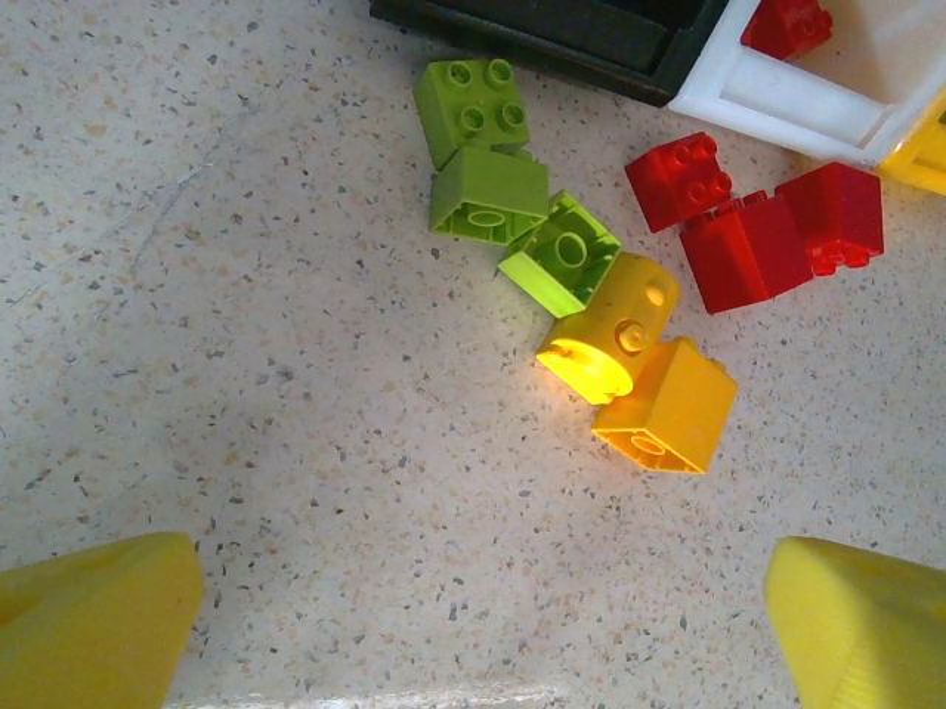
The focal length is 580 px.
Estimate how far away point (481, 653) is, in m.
0.195
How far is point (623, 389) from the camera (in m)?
0.207
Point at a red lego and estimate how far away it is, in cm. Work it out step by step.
Location: (677, 180)
Edges: (637, 197), (718, 164)
Span in the image = sqrt((718 - 637)^2 + (197 - 164)^2) = 87 px
Physical span ≈ 3.6 cm
Distance = focal length * physical span / span in the image = 580 * 3.6 / 87 = 24.0 cm
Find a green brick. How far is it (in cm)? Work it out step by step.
Location: (467, 99)
Edges: (421, 119), (518, 97)
Span in the image = sqrt((518 - 421)^2 + (119 - 97)^2) = 99 px
Physical span ≈ 3.6 cm
Distance = focal length * physical span / span in the image = 580 * 3.6 / 99 = 21.1 cm
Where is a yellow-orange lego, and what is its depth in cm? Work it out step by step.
Location: (596, 347)
Edges: (570, 384), (666, 270)
Span in the image = sqrt((666 - 570)^2 + (384 - 270)^2) = 149 px
Physical span ≈ 5.4 cm
Distance = focal length * physical span / span in the image = 580 * 5.4 / 149 = 21.0 cm
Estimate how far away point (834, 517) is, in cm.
27.2
